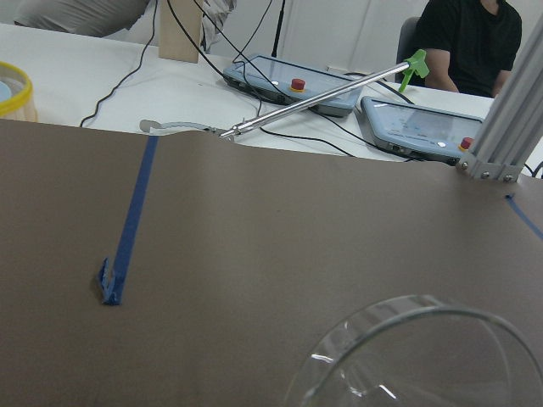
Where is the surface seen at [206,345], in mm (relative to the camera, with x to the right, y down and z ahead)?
(-39, 84, 235)

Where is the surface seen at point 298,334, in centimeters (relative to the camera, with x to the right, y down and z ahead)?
(1.7, 8.3, 25.3)

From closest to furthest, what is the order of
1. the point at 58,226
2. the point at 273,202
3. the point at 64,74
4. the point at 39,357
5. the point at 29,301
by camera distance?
the point at 39,357
the point at 29,301
the point at 58,226
the point at 273,202
the point at 64,74

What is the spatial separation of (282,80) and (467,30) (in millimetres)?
816

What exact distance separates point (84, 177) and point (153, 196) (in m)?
0.063

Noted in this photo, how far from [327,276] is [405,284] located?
2.54 inches

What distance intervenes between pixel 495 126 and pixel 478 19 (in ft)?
3.476

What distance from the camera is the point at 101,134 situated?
40.5cm

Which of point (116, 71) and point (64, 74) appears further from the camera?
point (116, 71)

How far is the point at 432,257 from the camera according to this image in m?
0.345

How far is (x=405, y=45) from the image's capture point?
4.514 feet

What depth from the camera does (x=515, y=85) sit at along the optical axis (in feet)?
1.379

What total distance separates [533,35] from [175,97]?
0.579 metres

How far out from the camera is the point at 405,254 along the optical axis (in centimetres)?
34.1

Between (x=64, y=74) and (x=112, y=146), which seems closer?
(x=112, y=146)

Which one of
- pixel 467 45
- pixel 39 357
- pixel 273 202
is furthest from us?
pixel 467 45

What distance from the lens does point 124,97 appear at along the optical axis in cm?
71.5

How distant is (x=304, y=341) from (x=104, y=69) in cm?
74.9

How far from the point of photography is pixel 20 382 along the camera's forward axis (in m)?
0.198

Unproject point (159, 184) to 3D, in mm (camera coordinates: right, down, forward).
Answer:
(-101, -19, 357)

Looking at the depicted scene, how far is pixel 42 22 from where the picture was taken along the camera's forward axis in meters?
1.054

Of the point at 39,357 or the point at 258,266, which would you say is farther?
the point at 258,266

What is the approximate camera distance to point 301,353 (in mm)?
243
